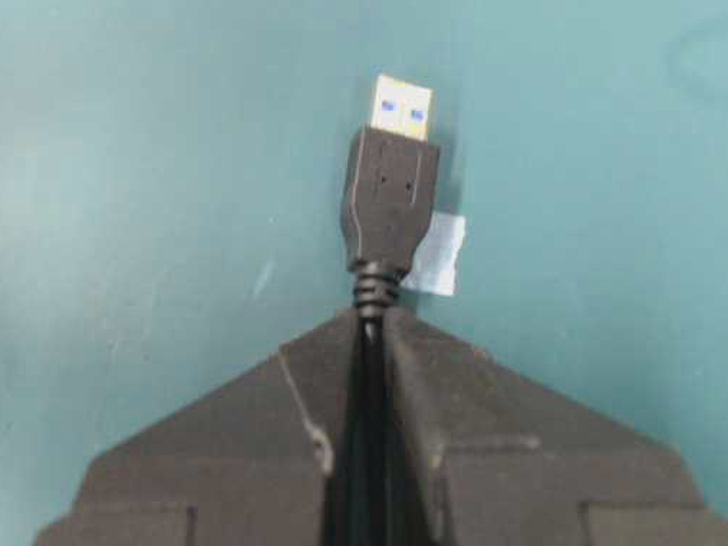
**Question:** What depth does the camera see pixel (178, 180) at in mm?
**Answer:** It's roughly 156 mm from the lens.

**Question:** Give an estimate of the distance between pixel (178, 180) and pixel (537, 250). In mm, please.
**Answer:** Approximately 61 mm.

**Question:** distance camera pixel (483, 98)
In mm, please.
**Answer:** Somewhere near 166 mm.

